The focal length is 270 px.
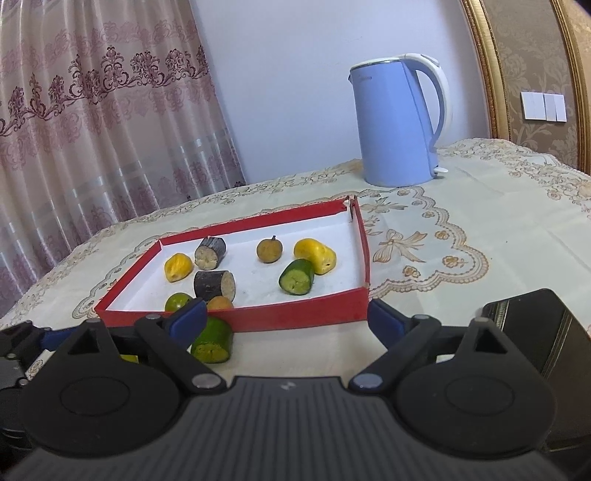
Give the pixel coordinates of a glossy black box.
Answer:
(542,333)

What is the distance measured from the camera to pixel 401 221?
34.4 cm

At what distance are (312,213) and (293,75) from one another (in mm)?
1006

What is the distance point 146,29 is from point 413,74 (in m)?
1.32

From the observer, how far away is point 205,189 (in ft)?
4.53

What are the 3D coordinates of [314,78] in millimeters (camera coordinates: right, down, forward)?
(120, -684, 1072)

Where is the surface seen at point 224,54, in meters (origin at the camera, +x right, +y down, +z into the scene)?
(-0.325, -0.931, 1.186)

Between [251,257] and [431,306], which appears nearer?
[431,306]

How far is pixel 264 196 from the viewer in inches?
23.86

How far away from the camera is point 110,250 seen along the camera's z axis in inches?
23.05

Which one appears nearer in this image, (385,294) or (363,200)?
(385,294)

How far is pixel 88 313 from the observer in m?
0.33

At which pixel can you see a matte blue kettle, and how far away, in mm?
(395, 122), 420 mm

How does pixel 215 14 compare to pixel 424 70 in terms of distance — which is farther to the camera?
pixel 215 14

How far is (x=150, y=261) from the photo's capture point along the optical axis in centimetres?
40.0

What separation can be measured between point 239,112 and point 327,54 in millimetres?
558

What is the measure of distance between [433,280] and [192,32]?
1.61 meters

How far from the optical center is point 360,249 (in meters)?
0.29

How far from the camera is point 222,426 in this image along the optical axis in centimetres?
4.2
